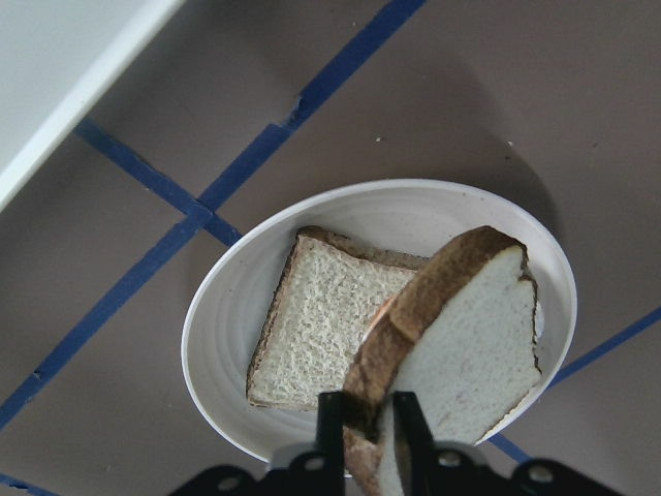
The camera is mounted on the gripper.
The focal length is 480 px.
* **side offset from the jaws to the plate at (222, 341):** left 6.7 cm
* **jaw tips to the plate at (222, 341) forward along the approach axis:** 8.2 cm
* **lens-to-bread at (464, 341) distance:** 16.8 cm
* **claw alignment to the bread at (464, 341):** right 3.4 cm; up 2.4 cm
